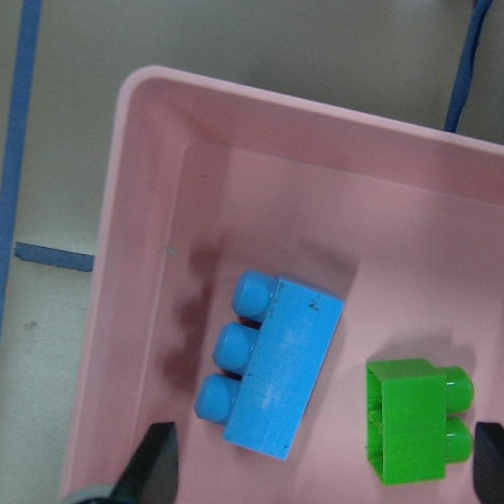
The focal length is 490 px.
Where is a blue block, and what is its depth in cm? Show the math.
Pixel: (275, 359)
Endpoints: (236, 444), (295, 281)
Size in pixels = √((295 − 236)² + (444 − 281)²) = 173 px
True size ≈ 10.0 cm
Distance = focal length × true size ÷ size in pixels = 490 × 10.0 ÷ 173 = 28.3 cm
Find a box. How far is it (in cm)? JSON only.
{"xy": [471, 254], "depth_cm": 31.9}
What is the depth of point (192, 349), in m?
0.312
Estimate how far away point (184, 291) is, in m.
0.308
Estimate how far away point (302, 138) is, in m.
0.251
